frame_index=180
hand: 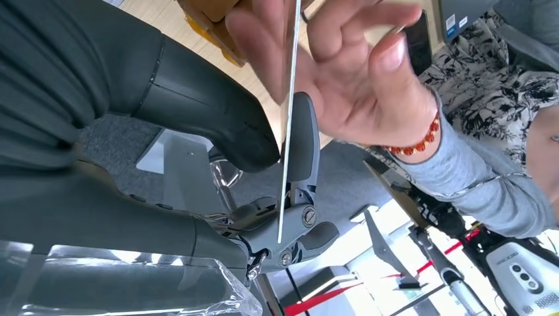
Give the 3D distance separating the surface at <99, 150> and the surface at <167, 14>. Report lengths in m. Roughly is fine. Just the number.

1.2

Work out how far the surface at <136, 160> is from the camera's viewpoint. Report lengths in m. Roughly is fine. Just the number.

1.4

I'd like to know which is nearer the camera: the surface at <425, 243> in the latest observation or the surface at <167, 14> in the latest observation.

surface at <167, 14> in the latest observation

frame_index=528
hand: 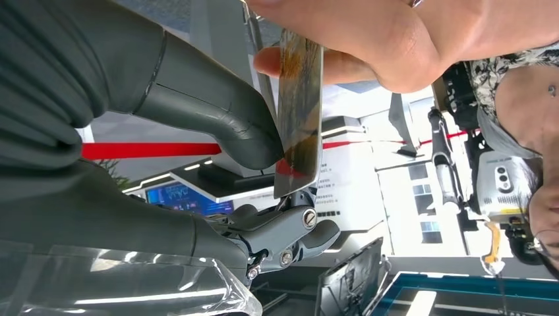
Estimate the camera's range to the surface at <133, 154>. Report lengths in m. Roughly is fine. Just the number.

0.9

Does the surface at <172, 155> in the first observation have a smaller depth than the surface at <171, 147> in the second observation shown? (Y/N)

N

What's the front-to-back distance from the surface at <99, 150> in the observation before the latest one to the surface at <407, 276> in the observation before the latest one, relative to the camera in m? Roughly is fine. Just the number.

2.1

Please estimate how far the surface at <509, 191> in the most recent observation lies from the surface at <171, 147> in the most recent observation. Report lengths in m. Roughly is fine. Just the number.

1.7

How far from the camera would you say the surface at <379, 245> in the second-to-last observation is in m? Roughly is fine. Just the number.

3.6

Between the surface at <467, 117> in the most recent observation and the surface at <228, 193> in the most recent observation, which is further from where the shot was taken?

surface at <467, 117> in the most recent observation

